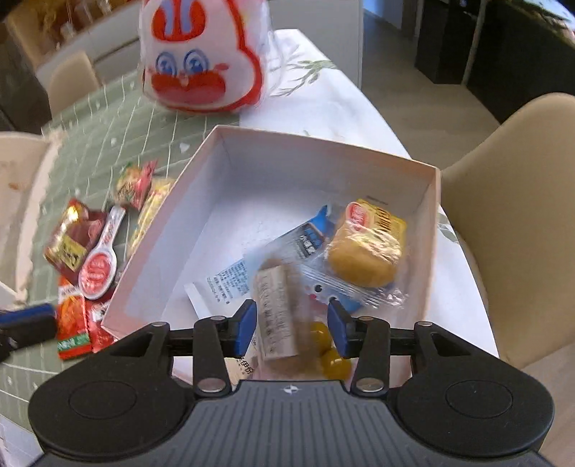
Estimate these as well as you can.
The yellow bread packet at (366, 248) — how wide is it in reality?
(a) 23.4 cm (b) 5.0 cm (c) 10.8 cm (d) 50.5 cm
(b) 5.0 cm
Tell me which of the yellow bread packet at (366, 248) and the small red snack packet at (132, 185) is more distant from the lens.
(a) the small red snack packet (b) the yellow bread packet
(a) the small red snack packet
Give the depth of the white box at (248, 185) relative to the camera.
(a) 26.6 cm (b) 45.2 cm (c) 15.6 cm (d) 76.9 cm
(a) 26.6 cm
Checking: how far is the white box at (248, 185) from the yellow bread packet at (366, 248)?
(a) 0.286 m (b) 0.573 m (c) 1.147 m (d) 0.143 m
(d) 0.143 m
